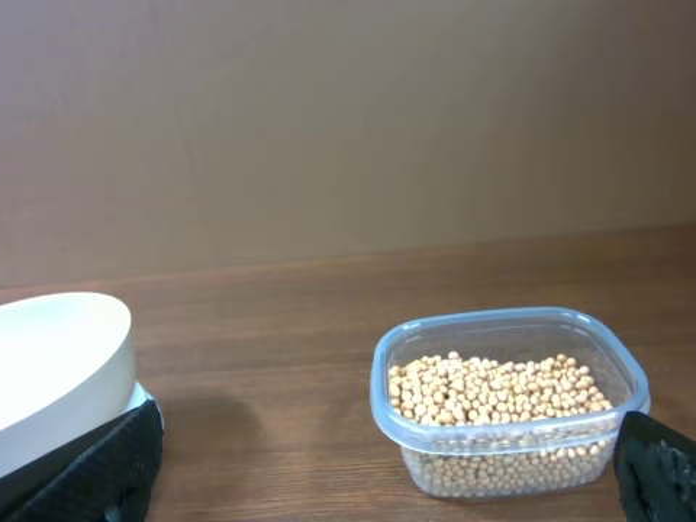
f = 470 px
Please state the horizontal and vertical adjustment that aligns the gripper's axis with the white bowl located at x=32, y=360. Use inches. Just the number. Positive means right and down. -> [-10.8, 5.8]
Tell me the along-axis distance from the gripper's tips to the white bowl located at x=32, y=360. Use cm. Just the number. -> 21.9
